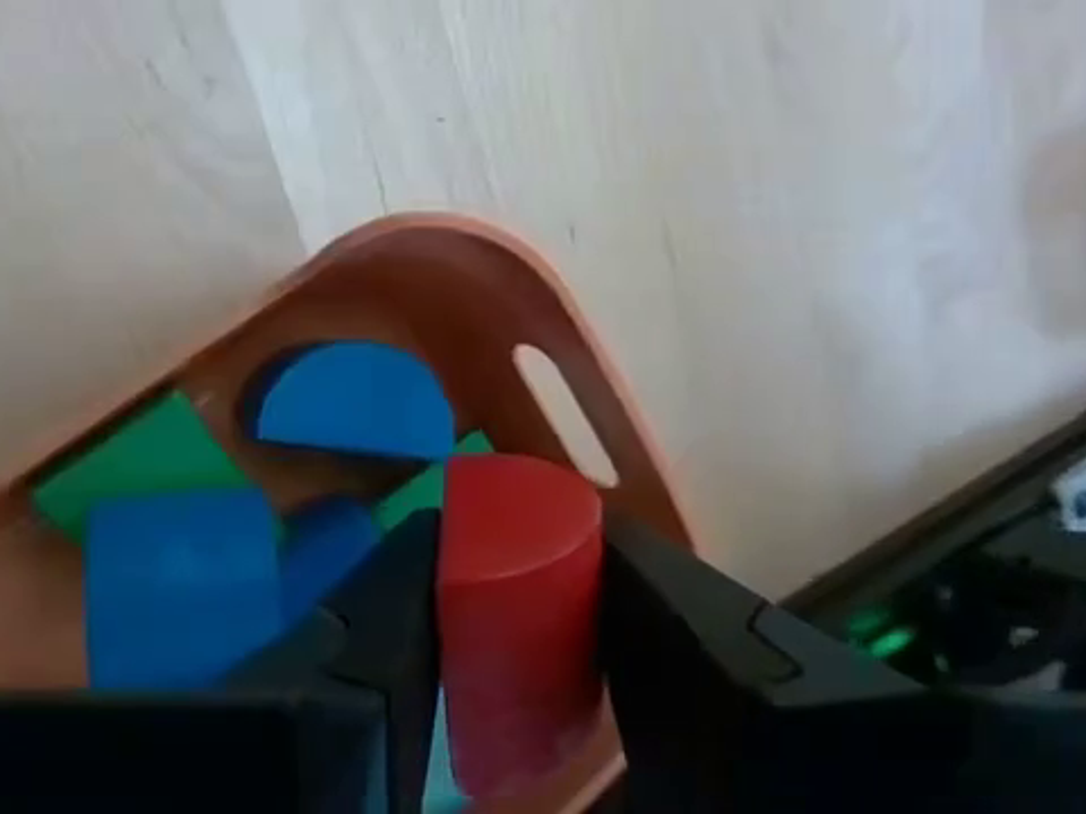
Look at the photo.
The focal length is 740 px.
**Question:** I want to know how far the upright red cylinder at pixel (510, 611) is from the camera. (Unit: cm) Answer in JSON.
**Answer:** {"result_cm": 8.1}

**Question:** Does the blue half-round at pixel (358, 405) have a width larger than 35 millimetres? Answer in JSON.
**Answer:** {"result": false}

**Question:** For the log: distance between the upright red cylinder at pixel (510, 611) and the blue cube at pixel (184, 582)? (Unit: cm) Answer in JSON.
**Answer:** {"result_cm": 6.3}

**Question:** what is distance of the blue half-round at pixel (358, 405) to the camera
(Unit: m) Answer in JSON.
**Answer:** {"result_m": 0.133}

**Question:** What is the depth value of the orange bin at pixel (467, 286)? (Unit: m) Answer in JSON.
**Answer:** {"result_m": 0.133}

